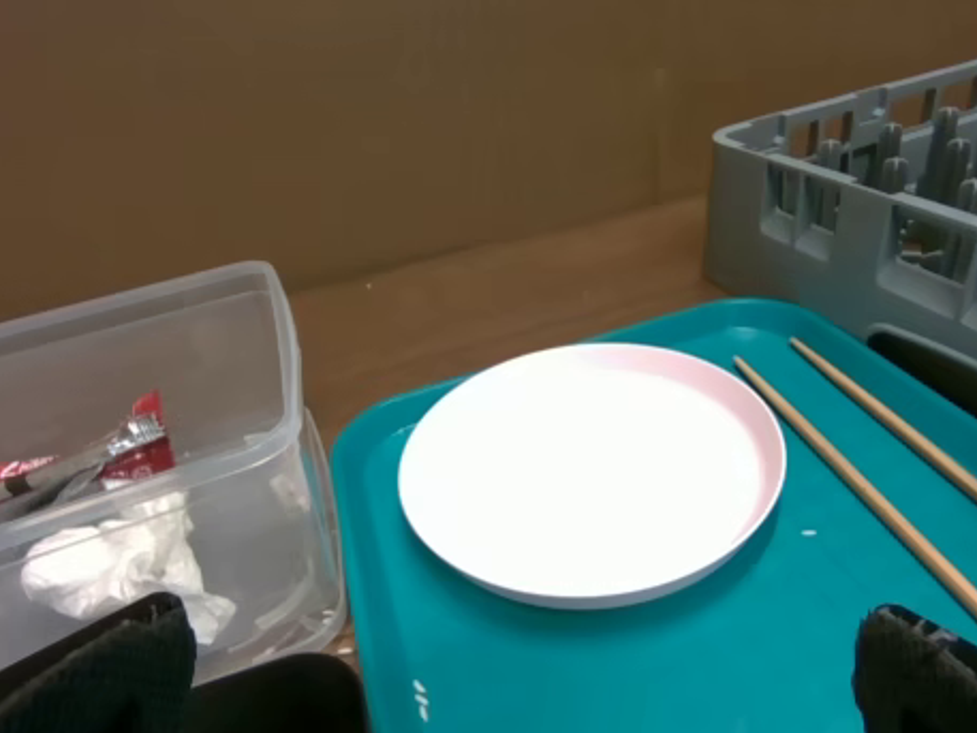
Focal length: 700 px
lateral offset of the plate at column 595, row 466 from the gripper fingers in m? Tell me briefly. It comes to 0.034 metres right.
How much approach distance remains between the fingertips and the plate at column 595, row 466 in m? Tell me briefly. About 0.223 metres, forward only.
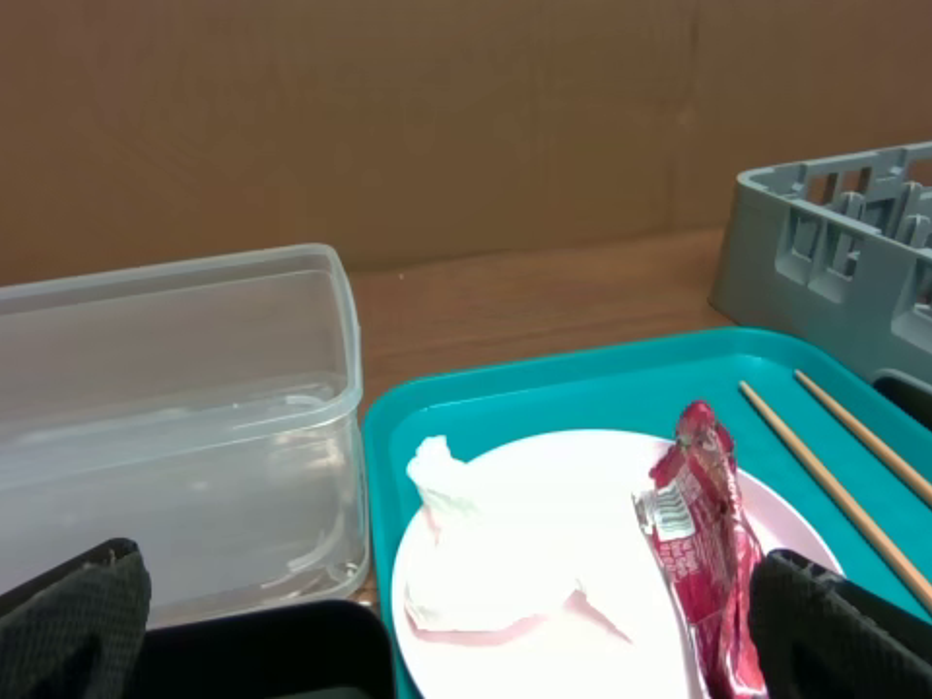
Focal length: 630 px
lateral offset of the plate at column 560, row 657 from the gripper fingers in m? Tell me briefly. It comes to 0.044 metres right.
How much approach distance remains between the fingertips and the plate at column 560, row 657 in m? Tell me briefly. About 0.103 metres, forward only.
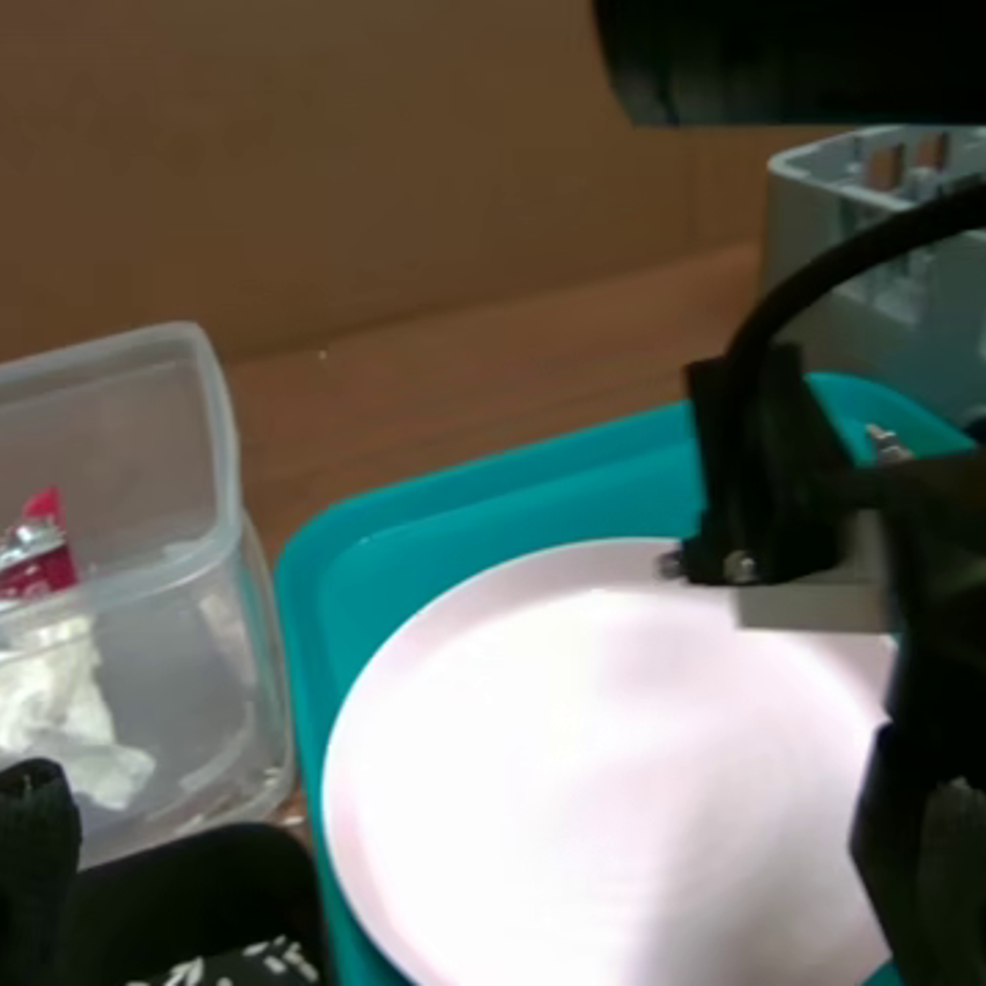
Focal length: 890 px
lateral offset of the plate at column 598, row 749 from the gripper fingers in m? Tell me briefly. It comes to 0.030 metres right.
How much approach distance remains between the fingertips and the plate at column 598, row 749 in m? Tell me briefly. About 0.155 metres, forward only.
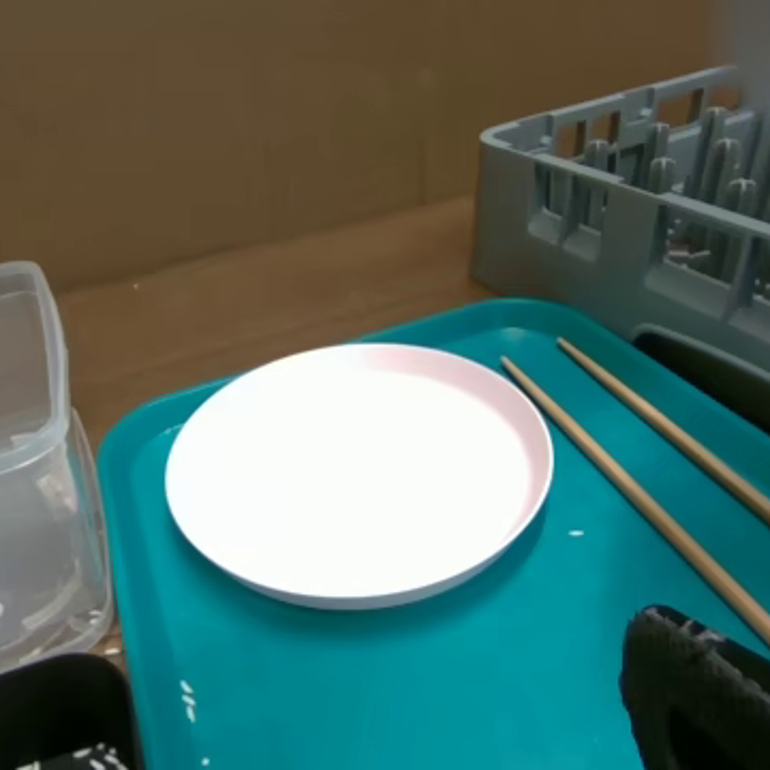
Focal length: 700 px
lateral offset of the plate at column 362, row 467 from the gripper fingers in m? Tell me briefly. It comes to 0.034 metres right.
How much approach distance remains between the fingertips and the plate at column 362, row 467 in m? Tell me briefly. About 0.230 metres, forward only.
